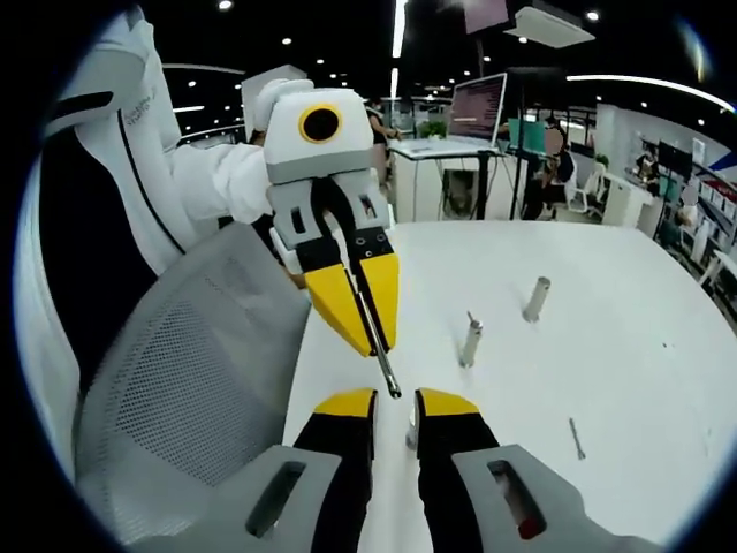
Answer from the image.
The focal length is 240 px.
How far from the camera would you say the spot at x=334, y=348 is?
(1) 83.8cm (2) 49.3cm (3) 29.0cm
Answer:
(3) 29.0cm
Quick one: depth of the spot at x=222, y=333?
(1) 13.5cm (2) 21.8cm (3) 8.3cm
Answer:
(2) 21.8cm
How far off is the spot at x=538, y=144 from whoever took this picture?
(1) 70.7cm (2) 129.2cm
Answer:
(2) 129.2cm
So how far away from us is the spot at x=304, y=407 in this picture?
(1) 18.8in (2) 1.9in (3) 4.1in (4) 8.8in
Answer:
(4) 8.8in
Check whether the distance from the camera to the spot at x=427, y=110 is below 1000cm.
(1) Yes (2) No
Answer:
(1) Yes
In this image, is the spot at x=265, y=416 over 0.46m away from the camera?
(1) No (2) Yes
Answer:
(1) No
